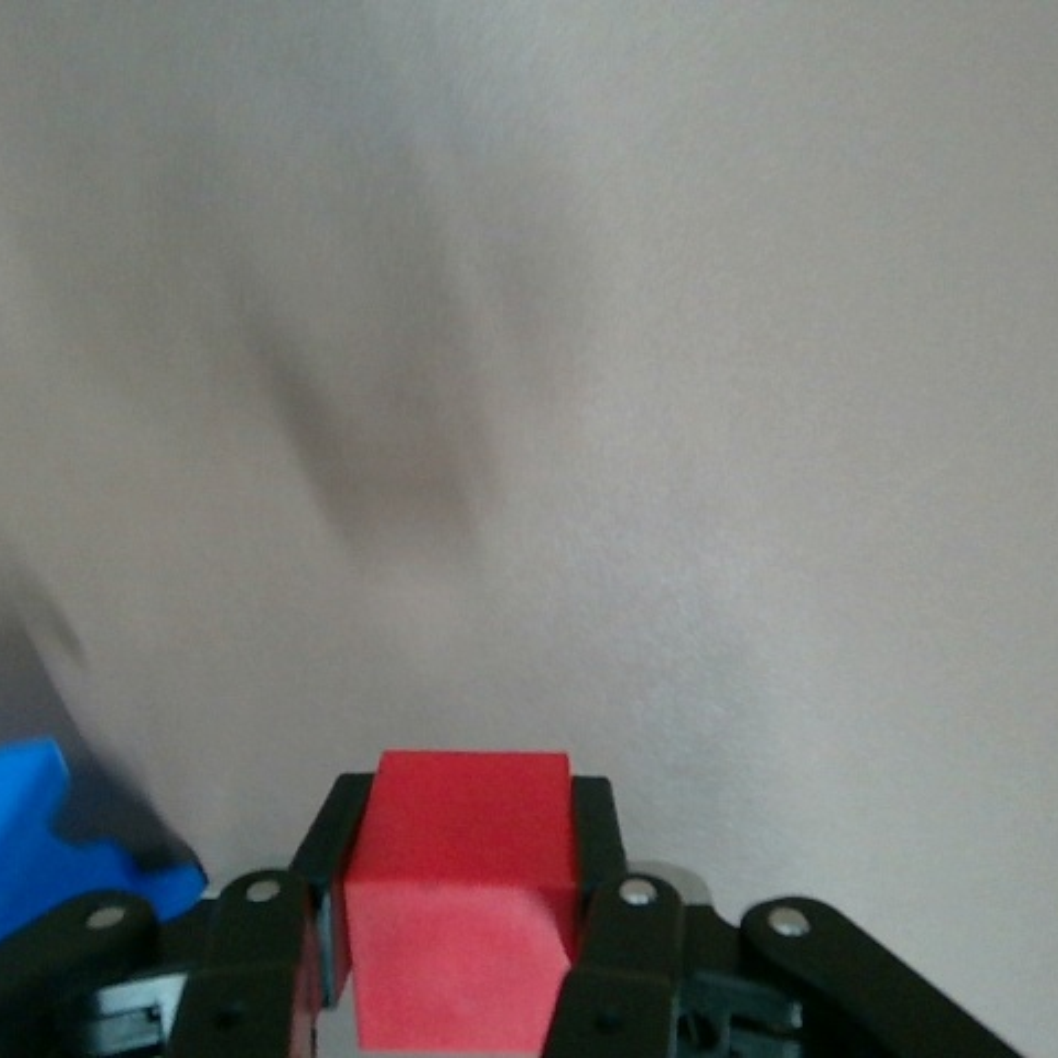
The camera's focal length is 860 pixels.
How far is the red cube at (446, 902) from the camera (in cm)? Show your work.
Actual size ~ 3.3 cm
Edge pixels: (347, 902), (576, 902)
Apparent size = 576 - 347 = 229 px
Distance = focal length * actual size / apparent size = 860 * 3.3 / 229 = 12.4 cm
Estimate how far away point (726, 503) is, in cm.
23.8
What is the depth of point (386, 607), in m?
0.25
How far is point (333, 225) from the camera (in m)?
0.22
